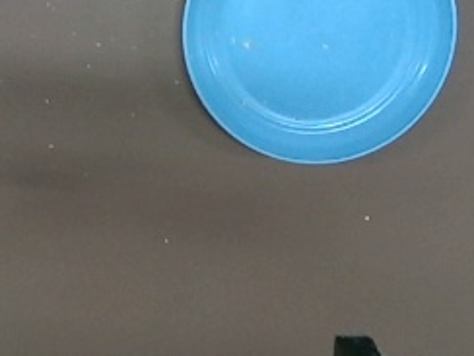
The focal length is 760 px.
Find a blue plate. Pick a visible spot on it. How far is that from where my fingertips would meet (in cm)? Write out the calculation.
Where the fingertips would meet: at (114, 351), depth ≈ 16.4 cm
Blue plate: at (321, 14), depth ≈ 56.2 cm
Ahead = object depth − fingertip depth = 56.2 − 16.4 = 39.8 cm
Right of the fingertips ≈ 13.0 cm
Down from the fingertips ≈ -10.1 cm
Total distance = √(ahead² + right² + down²) = √(39.8² + 13.0² + (-10.1)²) = 43.1 cm
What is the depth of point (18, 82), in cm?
57.9
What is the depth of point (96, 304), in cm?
61.5
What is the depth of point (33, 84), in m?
0.58
